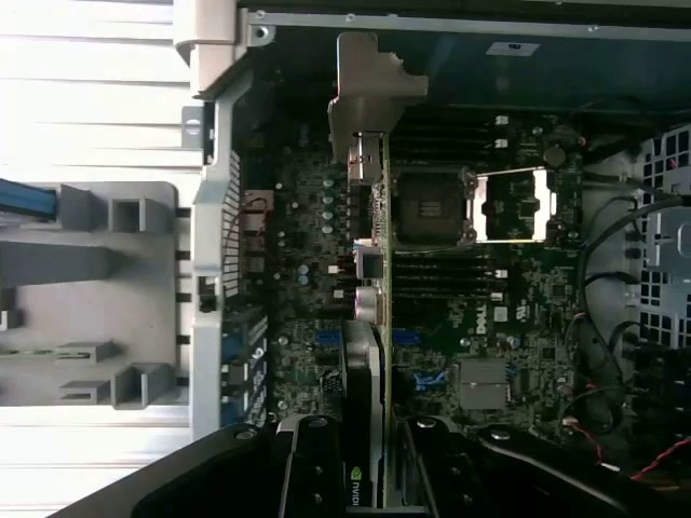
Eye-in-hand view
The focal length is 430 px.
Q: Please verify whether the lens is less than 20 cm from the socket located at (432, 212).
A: no
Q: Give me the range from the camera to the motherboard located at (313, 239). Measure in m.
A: 0.383 m, roughly.
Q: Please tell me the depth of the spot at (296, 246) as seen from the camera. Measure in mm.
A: Approximately 381 mm.
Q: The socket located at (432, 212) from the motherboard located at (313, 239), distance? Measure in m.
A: Somewhere around 0.110 m.
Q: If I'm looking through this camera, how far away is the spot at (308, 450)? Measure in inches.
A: 3.7 in or so.
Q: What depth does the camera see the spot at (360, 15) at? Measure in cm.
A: Somewhere near 23.5 cm.
